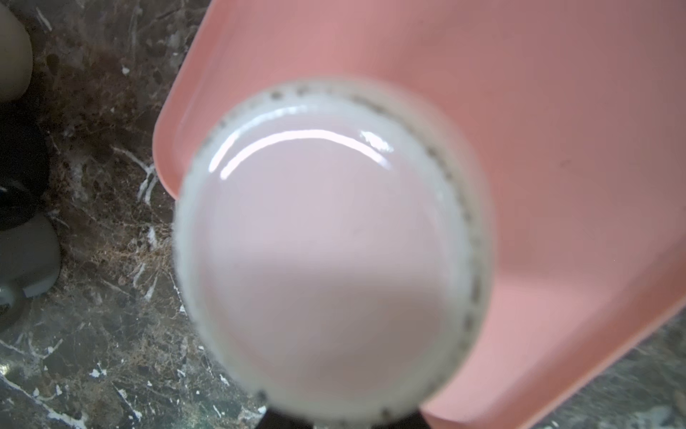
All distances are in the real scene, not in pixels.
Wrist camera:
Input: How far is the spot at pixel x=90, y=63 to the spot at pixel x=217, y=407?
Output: about 10.9 in
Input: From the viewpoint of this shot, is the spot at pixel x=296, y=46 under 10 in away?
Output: yes
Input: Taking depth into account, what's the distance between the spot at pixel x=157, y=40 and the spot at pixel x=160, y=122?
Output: about 2.5 in
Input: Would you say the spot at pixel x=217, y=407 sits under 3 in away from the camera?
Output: no
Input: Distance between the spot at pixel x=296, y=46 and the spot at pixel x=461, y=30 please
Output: about 3.6 in
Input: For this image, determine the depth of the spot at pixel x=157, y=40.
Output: about 6.9 in
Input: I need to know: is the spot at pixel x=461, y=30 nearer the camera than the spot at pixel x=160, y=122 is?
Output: yes
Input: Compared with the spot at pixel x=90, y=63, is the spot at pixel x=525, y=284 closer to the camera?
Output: yes
